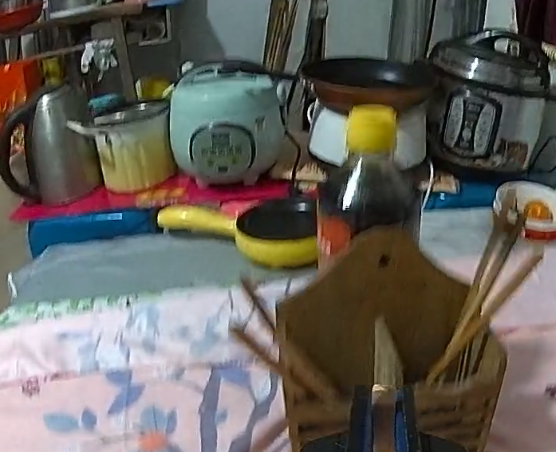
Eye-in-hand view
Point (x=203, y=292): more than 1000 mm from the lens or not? Nope
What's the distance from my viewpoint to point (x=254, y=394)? 44.1 cm
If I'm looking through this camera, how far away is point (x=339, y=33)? 210.3 cm
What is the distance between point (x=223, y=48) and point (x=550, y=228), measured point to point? 199.5 cm
